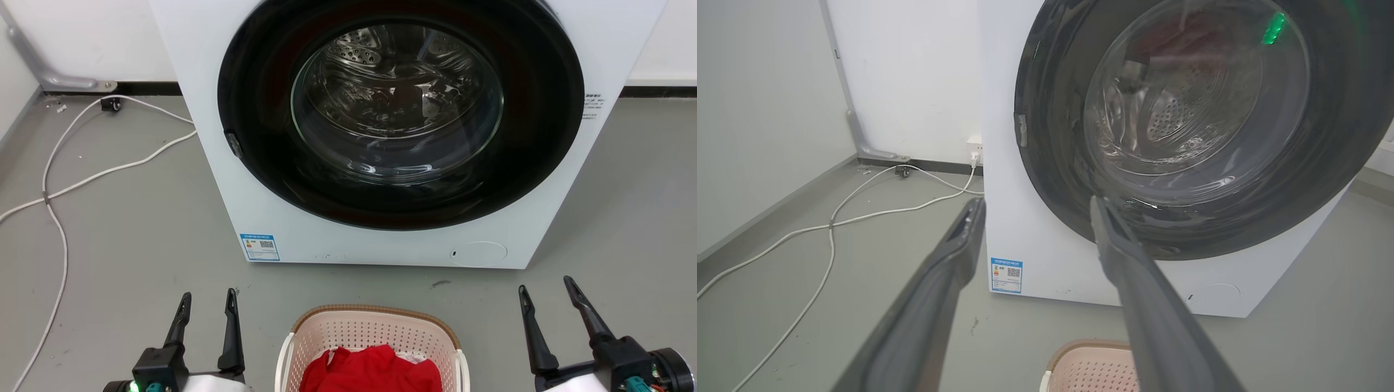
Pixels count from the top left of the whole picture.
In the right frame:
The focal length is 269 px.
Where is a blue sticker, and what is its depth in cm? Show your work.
Position in the image: (1006, 274)
Edge pixels: (990, 275), (1021, 276)
Apparent size = sqrt((1021 - 990)^2 + (276 - 275)^2) = 31 px
Actual size ≈ 7.3 cm
Distance from the camera = focal length * actual size / apparent size = 269 * 7.3 / 31 = 63.3 cm
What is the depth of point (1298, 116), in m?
0.371
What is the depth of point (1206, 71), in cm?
40.1
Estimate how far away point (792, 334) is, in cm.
57.4
